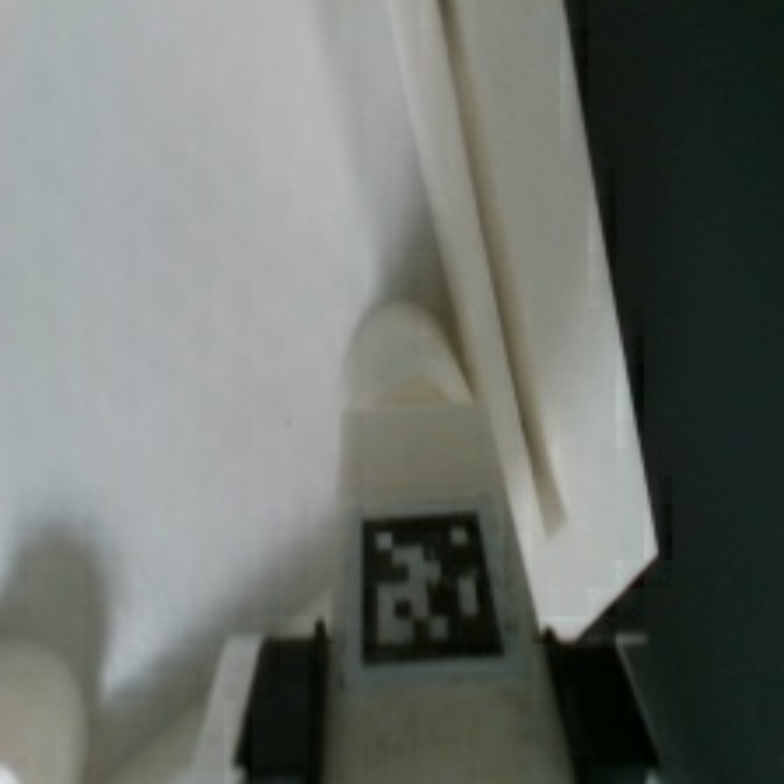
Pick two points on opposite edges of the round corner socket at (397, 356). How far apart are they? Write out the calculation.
Real size ≈ 2.6 cm
Edge pixels: (349, 359), (450, 353)
Apparent size = √((450 - 349)² + (359 - 353)²) = 101 px
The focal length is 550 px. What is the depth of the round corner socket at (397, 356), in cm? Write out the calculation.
Distance from the camera = focal length × real size / apparent size = 550 × 2.6 / 101 = 14.2 cm
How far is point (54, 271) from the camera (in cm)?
13.0
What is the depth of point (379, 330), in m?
0.140
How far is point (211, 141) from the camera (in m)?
0.130
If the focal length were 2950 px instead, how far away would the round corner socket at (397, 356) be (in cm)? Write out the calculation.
Distance from the camera = focal length × real size / apparent size = 2950 × 2.6 / 101 = 75.9 cm
